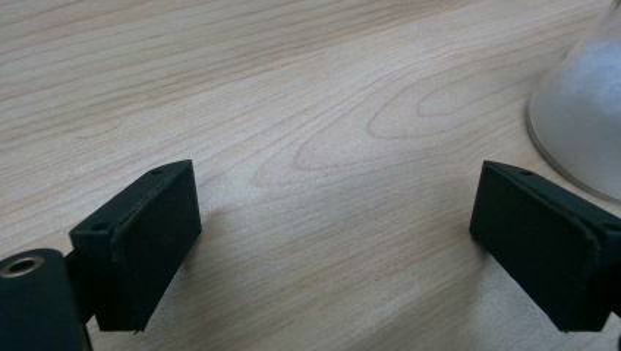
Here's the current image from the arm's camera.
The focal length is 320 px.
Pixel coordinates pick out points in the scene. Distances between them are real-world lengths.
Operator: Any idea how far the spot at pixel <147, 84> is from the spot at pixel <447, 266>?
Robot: 146 millimeters
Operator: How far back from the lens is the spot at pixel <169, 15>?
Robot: 168 millimeters
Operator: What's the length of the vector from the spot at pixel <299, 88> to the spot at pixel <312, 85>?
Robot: 6 millimeters
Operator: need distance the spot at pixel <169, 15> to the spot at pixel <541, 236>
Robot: 188 millimeters
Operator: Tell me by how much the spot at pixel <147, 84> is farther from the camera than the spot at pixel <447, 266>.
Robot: 39 millimeters
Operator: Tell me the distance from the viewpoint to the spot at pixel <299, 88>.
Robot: 144 millimeters
